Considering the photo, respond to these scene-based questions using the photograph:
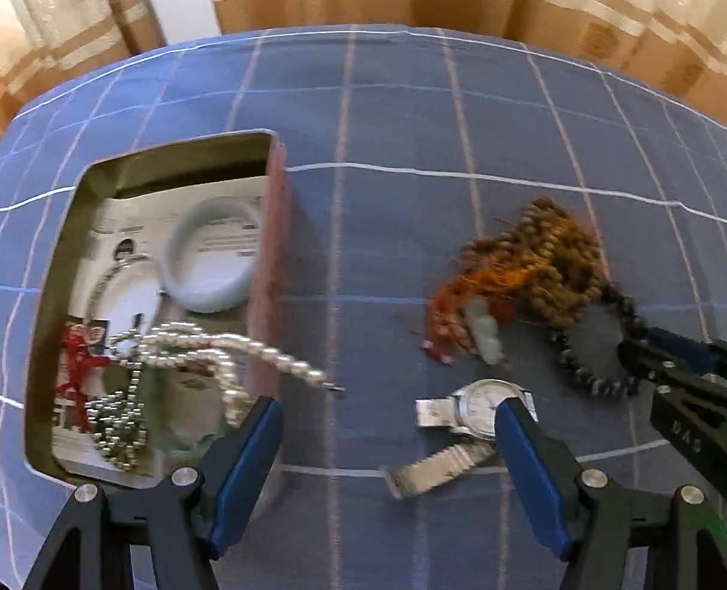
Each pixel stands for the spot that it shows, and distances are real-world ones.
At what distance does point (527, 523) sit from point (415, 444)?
0.256 feet

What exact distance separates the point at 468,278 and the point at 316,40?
272 mm

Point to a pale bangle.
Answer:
(213, 265)

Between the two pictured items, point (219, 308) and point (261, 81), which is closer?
point (219, 308)

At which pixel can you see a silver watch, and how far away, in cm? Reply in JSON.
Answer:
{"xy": [474, 414], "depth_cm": 17.0}

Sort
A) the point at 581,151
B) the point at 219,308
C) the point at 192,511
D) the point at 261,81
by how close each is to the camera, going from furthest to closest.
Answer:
the point at 261,81 > the point at 581,151 > the point at 219,308 > the point at 192,511

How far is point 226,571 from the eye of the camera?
0.145 metres

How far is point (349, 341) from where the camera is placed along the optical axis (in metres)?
0.193

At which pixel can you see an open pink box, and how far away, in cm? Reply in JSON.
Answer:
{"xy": [271, 276], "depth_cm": 17.6}

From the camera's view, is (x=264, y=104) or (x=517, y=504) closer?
(x=517, y=504)

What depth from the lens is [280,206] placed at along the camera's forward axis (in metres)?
0.193

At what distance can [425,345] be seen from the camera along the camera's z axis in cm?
19.0

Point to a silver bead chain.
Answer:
(117, 420)

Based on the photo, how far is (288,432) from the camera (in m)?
0.176

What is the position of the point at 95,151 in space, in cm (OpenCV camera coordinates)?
(-24.7, -13.2, 25.3)

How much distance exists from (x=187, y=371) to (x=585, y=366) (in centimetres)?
22.8

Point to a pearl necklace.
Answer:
(272,357)

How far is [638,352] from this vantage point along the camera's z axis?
16.6 cm

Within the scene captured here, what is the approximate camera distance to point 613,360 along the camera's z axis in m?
0.185

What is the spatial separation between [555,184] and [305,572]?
0.291 metres

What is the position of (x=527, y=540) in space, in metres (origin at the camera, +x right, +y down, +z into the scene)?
(0.085, 0.131, 0.150)

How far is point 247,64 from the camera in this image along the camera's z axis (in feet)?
0.920
